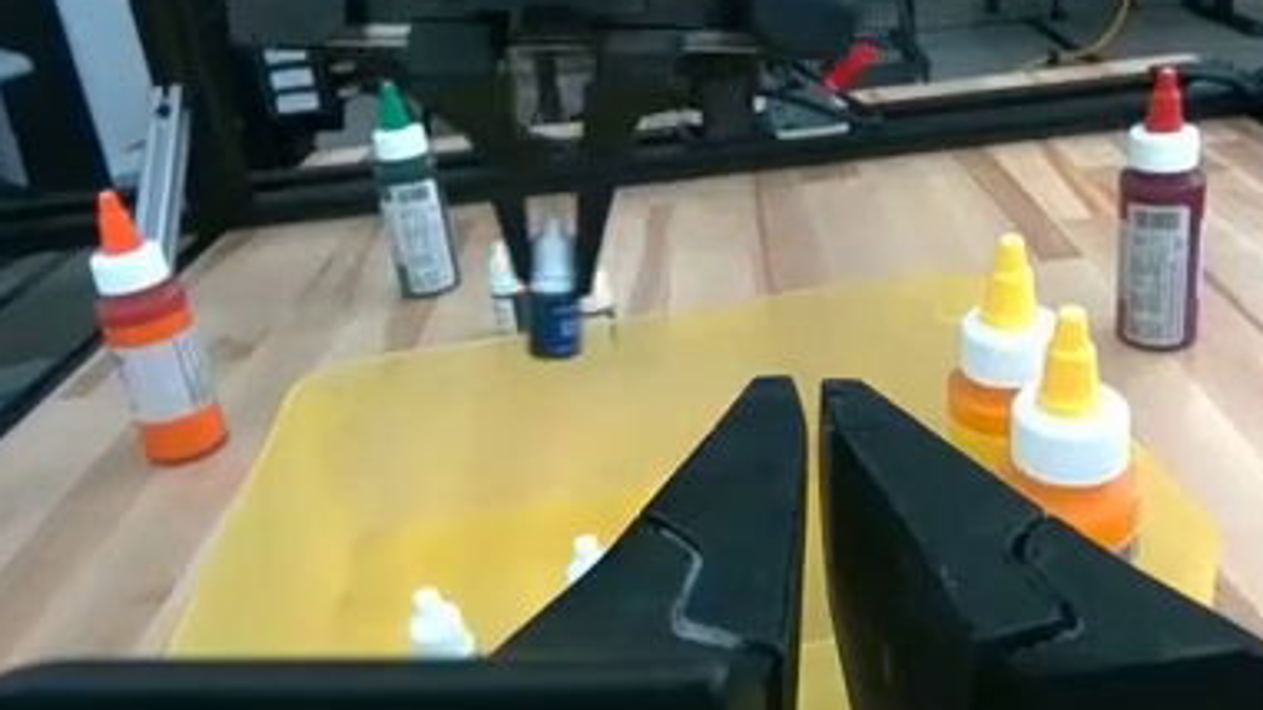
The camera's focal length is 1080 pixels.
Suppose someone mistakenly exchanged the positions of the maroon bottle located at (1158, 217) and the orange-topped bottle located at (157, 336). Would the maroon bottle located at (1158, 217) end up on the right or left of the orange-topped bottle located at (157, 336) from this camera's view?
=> left
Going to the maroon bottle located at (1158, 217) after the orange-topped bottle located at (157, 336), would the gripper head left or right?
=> right
